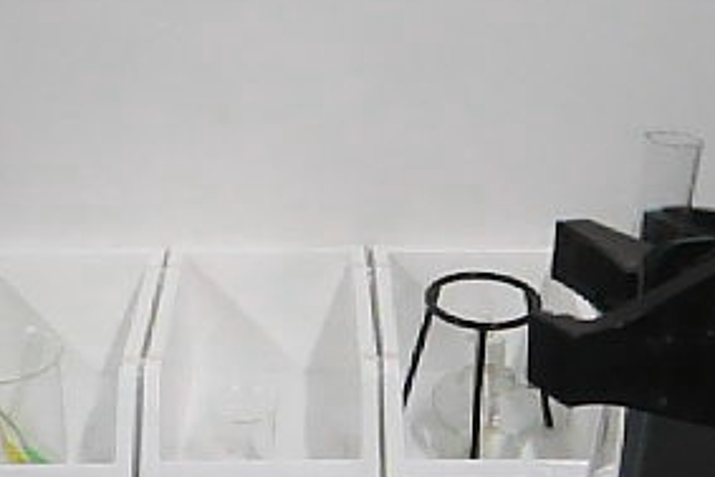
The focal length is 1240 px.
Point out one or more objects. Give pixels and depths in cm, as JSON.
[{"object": "yellow green stirring rod", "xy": [16, 440], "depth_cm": 90.3}, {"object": "black wire tripod stand", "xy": [435, 311], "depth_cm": 98.0}]
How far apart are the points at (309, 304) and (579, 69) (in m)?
0.275
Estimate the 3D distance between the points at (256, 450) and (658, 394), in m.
0.612
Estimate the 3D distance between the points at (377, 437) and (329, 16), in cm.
31.3
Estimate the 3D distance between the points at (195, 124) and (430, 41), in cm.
18.7
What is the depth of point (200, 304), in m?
0.987
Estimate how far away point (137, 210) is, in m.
0.966
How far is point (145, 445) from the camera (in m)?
0.799
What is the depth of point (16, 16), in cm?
89.8
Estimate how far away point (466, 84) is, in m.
0.924
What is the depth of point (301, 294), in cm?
98.4
